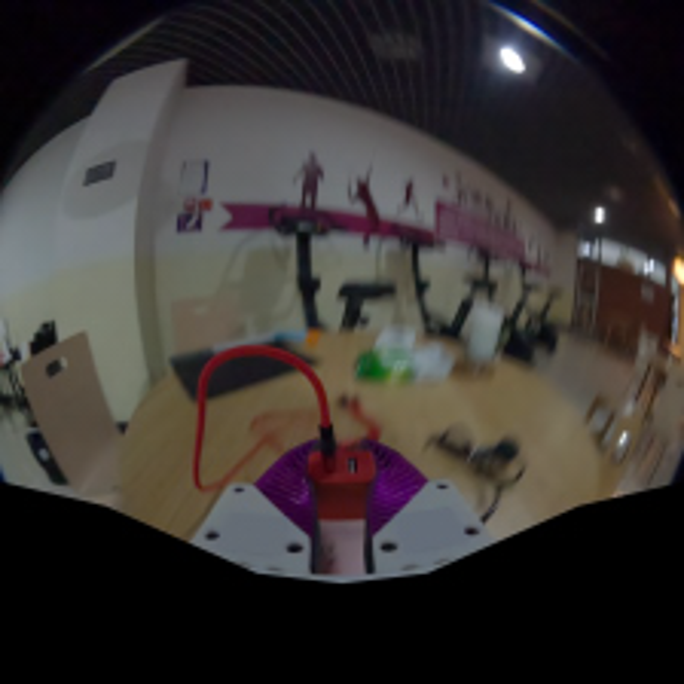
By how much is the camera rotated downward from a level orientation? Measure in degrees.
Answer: 17
